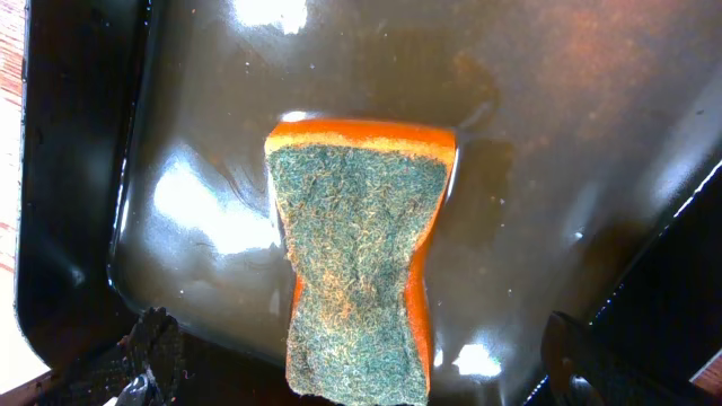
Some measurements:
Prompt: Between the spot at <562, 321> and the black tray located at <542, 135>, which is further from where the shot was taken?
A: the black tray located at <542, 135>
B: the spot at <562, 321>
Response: A: the black tray located at <542, 135>

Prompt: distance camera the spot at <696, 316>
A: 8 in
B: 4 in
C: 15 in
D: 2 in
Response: B: 4 in

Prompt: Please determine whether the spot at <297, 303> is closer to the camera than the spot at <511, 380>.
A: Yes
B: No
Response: A: Yes

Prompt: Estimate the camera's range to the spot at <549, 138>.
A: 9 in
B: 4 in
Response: B: 4 in

